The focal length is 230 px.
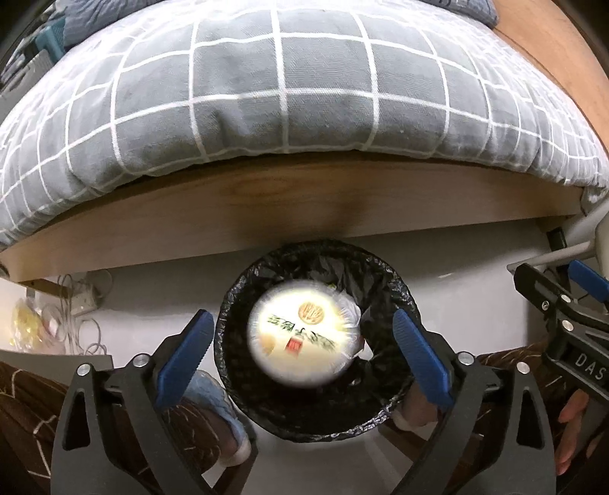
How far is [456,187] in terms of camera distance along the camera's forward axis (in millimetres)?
219

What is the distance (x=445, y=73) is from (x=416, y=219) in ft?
0.74

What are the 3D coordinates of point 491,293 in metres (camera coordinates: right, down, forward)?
(0.612, 0.139, 0.568)

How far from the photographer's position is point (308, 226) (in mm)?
277

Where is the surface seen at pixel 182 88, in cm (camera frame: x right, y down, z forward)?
(-6.1, -8.2, 8.7)

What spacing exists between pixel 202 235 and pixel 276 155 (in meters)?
0.14

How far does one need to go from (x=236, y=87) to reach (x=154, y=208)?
0.14m

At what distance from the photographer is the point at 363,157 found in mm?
168

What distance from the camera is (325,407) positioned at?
300 mm

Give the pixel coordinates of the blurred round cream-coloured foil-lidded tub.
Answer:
(304, 335)

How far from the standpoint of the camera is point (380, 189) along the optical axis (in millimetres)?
214

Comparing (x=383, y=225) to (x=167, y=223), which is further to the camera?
(x=383, y=225)

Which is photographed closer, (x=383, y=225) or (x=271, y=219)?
(x=271, y=219)

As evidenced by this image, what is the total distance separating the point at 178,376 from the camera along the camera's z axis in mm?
70

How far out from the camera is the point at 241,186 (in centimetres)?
17.9

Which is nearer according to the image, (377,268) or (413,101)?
(413,101)

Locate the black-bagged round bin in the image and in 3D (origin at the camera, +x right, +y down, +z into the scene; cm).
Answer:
(396, 289), at (13.1, 5.5, 30.7)

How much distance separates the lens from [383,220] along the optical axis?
0.943ft

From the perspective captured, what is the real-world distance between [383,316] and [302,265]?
5.96 inches
